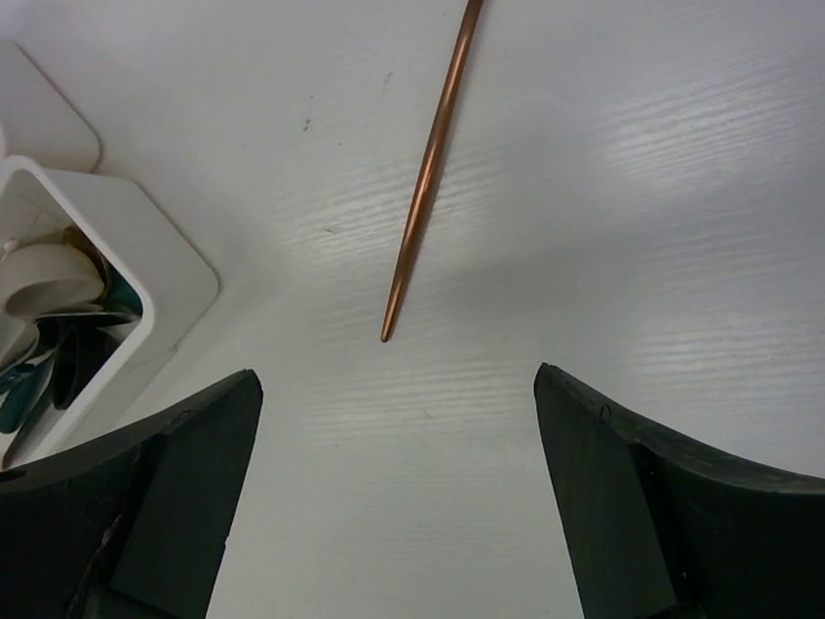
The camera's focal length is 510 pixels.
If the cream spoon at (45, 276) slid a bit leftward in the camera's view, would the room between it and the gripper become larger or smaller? larger
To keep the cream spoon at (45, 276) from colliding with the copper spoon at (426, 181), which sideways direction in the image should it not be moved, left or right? right
